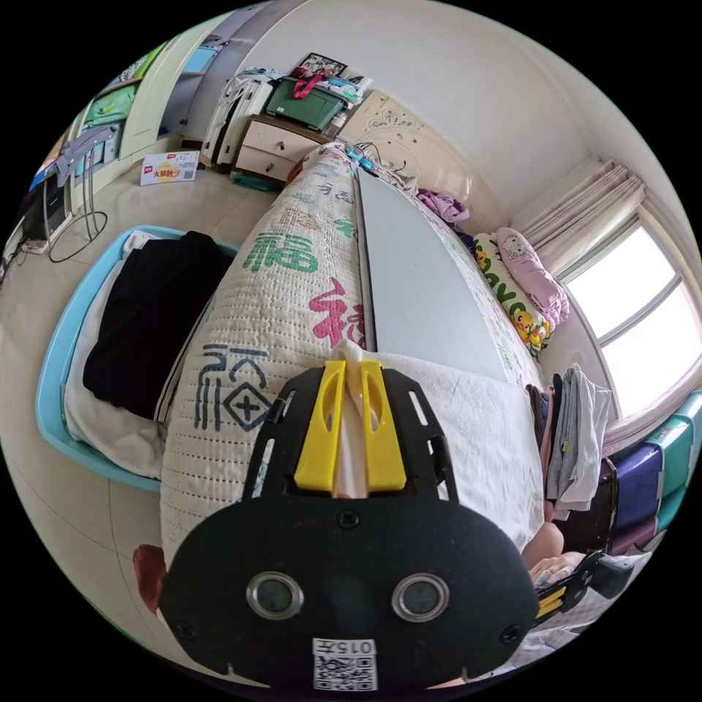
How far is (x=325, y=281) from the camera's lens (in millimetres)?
248

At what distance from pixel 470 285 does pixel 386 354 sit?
0.72m

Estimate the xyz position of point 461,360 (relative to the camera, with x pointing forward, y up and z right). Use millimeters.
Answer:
(320, -6, 182)

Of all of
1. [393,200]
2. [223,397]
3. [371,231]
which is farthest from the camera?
[393,200]

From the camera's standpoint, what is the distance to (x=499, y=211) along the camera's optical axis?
61.13 inches

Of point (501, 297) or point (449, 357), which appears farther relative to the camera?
point (501, 297)

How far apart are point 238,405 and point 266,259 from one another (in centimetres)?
18.1

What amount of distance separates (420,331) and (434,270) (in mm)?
300

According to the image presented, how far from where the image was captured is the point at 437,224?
1.12 meters

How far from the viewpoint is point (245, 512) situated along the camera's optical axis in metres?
0.04

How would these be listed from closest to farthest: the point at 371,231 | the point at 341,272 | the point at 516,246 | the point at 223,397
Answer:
the point at 223,397, the point at 341,272, the point at 371,231, the point at 516,246

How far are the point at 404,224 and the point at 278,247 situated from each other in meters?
0.51

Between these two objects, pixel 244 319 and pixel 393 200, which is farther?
pixel 393 200

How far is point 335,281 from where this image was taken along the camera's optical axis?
0.848ft

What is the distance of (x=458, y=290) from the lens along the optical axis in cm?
53.0

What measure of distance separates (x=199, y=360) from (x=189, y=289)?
0.29 m

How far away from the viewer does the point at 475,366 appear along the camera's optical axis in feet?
1.13

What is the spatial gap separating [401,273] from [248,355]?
301mm

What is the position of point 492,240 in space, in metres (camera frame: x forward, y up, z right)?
(1.308, 0.966, 1.153)

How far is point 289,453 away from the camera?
0.223 ft

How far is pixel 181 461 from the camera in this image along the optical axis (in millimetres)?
106

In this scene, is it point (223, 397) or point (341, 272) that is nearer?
point (223, 397)

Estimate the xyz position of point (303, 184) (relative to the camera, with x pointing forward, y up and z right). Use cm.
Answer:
(41.8, 45.4, -13.2)
